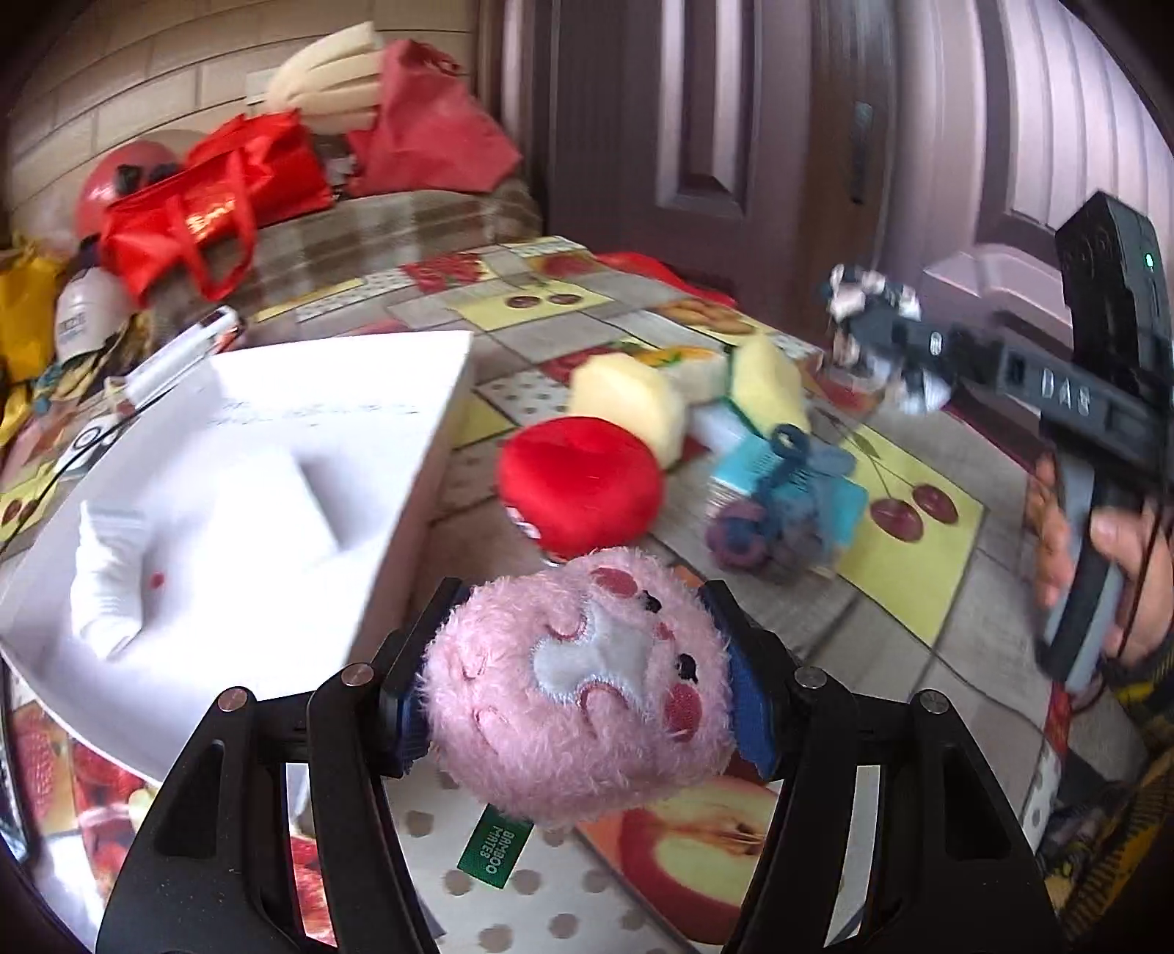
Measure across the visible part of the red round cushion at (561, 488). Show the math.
Actual size ≈ 6.5 cm
Opposite edges: (504, 504), (656, 464)
Size in pixels = √((656 − 504)² + (504 − 464)²) = 157 px
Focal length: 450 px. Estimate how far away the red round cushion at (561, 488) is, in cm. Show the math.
Distance from the camera = focal length × actual size / size in pixels = 450 × 6.5 / 157 = 18.6 cm
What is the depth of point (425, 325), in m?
0.414
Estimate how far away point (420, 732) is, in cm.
7.3
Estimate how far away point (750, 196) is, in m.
0.630
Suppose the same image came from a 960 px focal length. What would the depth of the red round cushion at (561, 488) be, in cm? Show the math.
Distance from the camera = focal length × actual size / size in pixels = 960 × 6.5 / 157 = 39.7 cm
